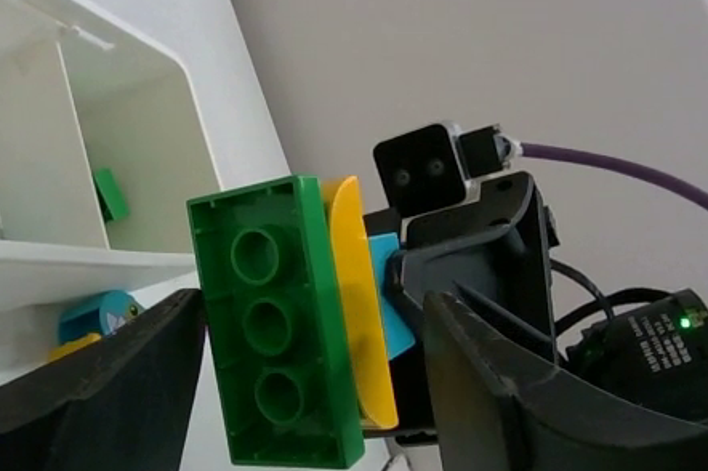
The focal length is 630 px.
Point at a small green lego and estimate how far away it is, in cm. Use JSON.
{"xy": [120, 209], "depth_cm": 37.8}
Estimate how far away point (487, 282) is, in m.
0.22
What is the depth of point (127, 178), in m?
0.40
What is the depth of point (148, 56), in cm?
37.4
